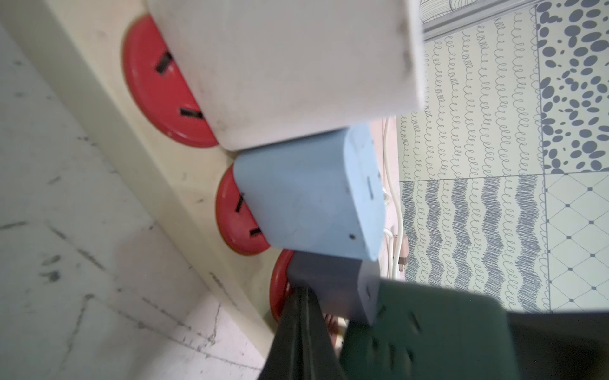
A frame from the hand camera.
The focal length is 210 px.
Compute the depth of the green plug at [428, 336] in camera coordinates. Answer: Its depth is about 79 millimetres.
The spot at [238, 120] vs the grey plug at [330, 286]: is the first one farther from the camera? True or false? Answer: False.
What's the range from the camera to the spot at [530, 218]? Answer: Maybe 451 millimetres.
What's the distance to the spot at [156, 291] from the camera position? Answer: Estimated at 82 millimetres.
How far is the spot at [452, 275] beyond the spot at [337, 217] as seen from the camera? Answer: It's 474 millimetres deeper.
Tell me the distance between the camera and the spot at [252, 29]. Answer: The camera is 51 millimetres from the spot at [252, 29].
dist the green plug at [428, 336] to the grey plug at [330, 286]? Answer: Around 39 millimetres.
